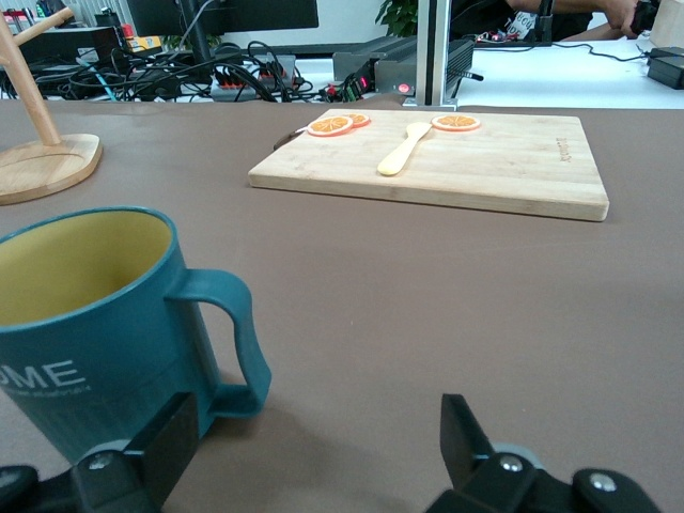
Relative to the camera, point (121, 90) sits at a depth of 85.3cm.
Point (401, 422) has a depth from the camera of 19.8cm.
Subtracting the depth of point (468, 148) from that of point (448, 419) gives -30.5cm.
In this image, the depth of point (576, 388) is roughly 20.7cm.
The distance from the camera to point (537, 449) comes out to 18.3cm.
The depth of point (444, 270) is 29.5cm.
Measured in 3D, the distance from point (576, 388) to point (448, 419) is 10.8cm.
